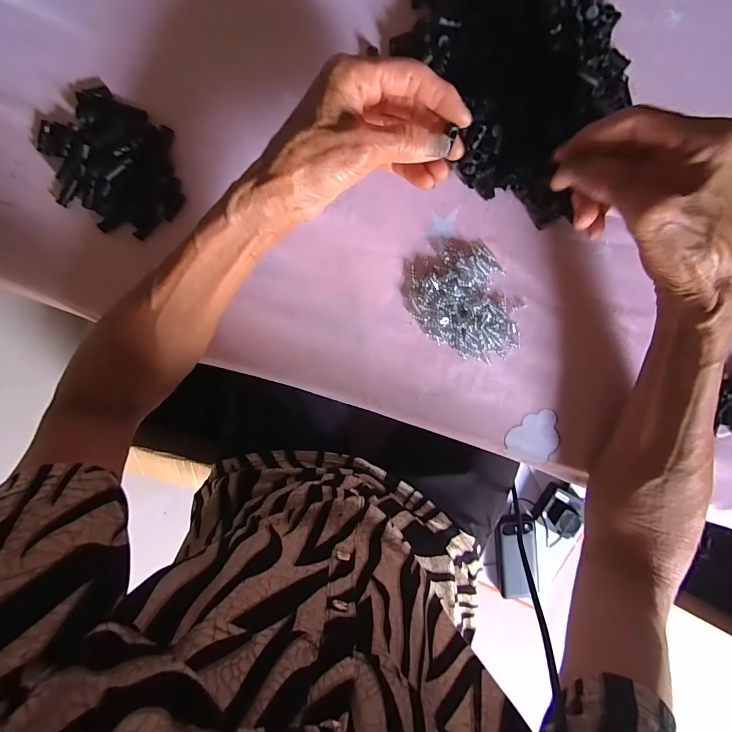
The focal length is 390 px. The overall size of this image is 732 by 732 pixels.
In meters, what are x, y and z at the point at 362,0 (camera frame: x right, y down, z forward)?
(-0.002, -0.282, 0.301)

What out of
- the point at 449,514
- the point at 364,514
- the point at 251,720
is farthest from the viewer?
the point at 449,514

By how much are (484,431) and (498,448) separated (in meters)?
0.024

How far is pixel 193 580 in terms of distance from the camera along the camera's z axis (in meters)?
0.290

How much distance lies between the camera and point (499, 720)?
247 millimetres

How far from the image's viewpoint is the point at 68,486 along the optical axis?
23.8 centimetres

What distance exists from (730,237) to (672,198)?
0.040 meters

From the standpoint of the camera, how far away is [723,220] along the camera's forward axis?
212 millimetres

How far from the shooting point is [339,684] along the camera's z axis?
222mm

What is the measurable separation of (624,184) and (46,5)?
0.446 metres

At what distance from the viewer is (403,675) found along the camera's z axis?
247 millimetres

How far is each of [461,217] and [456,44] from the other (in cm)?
11.8

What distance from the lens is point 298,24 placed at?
30.5cm

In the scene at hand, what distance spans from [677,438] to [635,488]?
0.049 metres

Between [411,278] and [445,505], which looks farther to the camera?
[445,505]

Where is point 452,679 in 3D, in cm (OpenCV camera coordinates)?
(6.3, 22.9, 28.6)

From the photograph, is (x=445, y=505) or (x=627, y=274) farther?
(x=445, y=505)

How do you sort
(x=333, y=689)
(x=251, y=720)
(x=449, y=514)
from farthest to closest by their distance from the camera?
1. (x=449, y=514)
2. (x=333, y=689)
3. (x=251, y=720)

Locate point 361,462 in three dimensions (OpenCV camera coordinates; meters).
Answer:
(-0.006, 0.121, 0.488)

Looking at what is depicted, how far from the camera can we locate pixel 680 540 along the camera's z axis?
28.9 cm

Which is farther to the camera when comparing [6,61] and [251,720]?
[6,61]

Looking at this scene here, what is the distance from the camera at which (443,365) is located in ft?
1.076

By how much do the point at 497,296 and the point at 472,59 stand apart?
17.0 centimetres
